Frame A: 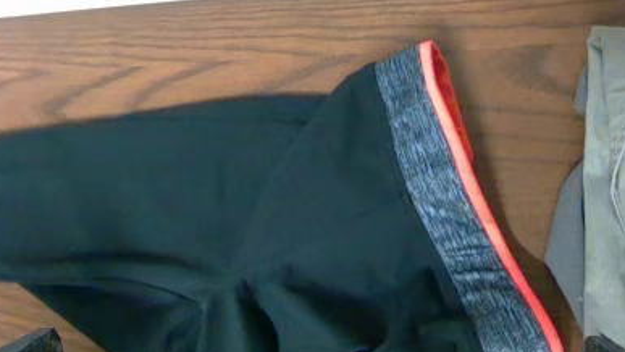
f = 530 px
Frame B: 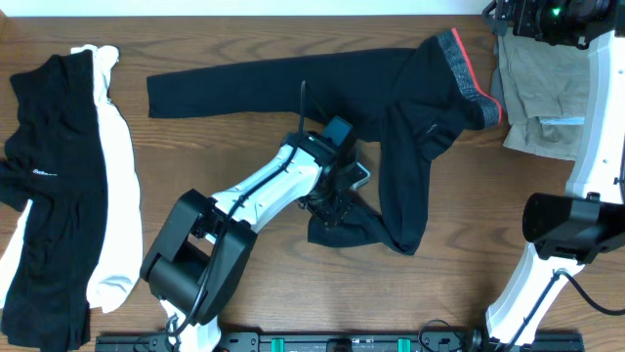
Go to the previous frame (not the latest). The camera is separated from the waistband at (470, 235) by 0.352 m.
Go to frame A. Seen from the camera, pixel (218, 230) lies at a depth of 0.433 m.
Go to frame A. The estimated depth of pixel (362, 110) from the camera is 0.398 m.
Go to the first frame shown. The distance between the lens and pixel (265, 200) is 0.423 m.
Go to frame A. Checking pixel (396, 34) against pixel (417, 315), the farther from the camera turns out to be pixel (396, 34).
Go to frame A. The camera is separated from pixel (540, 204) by 0.369 m.
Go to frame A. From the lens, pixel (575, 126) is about 0.372 m away.
